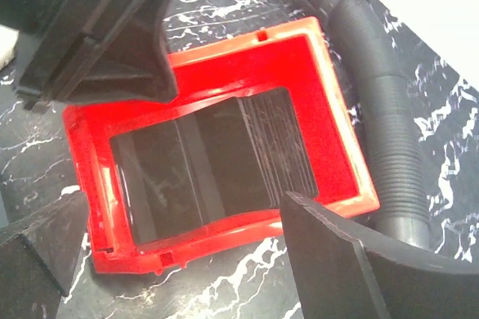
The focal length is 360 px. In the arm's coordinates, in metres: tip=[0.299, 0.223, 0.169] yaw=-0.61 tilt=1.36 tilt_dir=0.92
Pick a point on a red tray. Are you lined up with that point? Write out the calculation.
Red tray: pixel (275, 57)
Going straight down, the gripper lands at: (154, 248)
Offset right in the picture ≈ 0.066 m
Offset up in the picture ≈ 0.110 m
Picture right, in the arm's axes = (cos(yaw), sin(yaw)) = (cos(-0.61), sin(-0.61)) = (0.820, -0.573)
Picture up, in the arm's axes = (-sin(yaw), cos(yaw)) = (0.573, 0.820)
Move = offset right × picture right + offset up × picture up = 0.066 × (0.820, -0.573) + 0.110 × (0.573, 0.820) = (0.117, 0.052) m
Goal = tip + move = (0.299, 0.223) + (0.117, 0.052) = (0.416, 0.275) m
Length of the move = √(0.117² + 0.052²) = 0.128 m
Lined up (within 0.02 m)? 0.128 ≥ 0.02, so no
